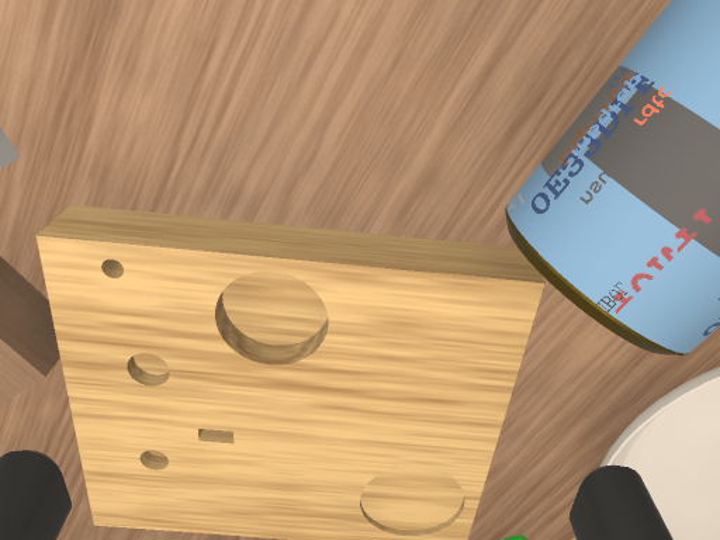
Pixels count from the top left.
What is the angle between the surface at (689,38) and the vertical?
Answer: 18°.
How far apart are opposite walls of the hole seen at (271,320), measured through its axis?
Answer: 4 centimetres.
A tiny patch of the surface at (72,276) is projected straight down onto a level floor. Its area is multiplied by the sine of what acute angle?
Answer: 90°.
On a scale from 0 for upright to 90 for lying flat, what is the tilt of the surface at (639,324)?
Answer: 85°.
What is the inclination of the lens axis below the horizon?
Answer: 60°.
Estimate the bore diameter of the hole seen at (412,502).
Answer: 5 centimetres.
